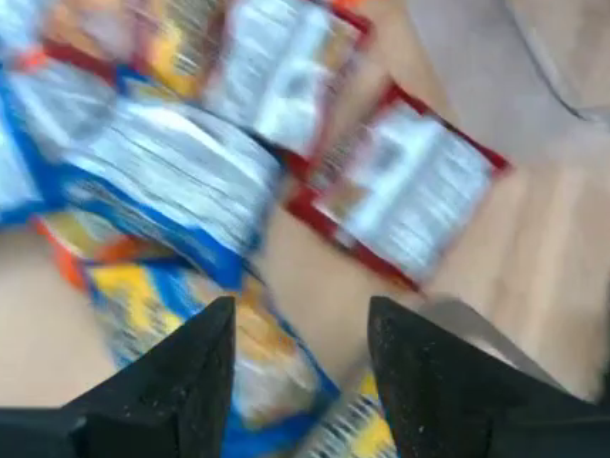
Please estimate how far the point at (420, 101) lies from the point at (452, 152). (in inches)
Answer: 2.1
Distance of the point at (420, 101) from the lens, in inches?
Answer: 15.2
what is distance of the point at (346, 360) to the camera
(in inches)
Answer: 12.5
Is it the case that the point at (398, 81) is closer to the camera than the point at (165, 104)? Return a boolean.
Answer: False
